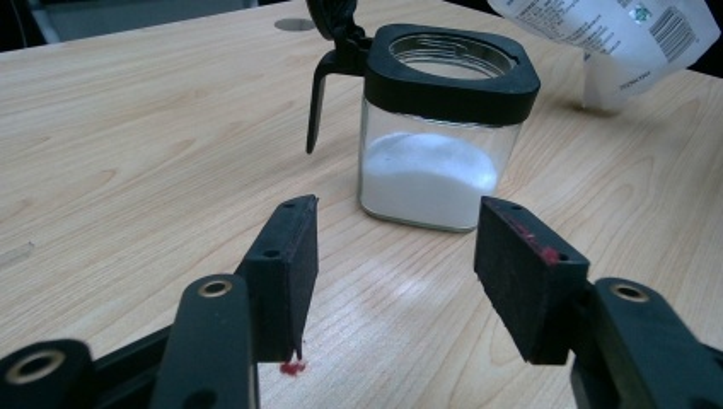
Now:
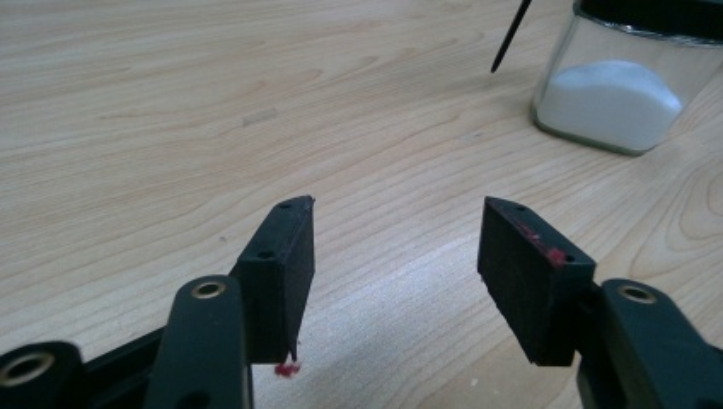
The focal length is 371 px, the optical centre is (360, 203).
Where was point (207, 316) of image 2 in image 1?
on the gripper
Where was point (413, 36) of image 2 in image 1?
[244, 105]
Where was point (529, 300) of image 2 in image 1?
on the gripper
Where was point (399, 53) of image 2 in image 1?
[222, 131]
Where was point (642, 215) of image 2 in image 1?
[467, 318]
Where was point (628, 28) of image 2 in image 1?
[418, 117]
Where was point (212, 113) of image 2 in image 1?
out of view
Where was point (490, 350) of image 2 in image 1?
out of view
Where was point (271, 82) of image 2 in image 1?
[41, 199]
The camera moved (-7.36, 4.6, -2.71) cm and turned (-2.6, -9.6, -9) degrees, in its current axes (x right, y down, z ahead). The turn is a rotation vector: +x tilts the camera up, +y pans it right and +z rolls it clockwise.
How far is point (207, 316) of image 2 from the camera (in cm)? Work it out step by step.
Match in image 1: it moves with the camera, so can't triangulate
Depth by eye ≈ 6.0 cm
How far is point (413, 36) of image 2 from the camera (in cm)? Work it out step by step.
Match in image 1: (244, 105)
Lens distortion: small
Without the rotation = (244, 105) rotated by (2.6, 9.6, 9) degrees = (326, 79)
Shift in x = 326 − 413 = -87 px
Pixels from centre = 326 − 360 = -34 px
Depth = (focal length × move right − pixels from centre × move ahead) / shift = (371 × (-7.36) − (-34) × (-2.71)) / (-87) = (-2730.56 − 92.14) / (-87) = -2822.7 / (-87) = 32.4 cm
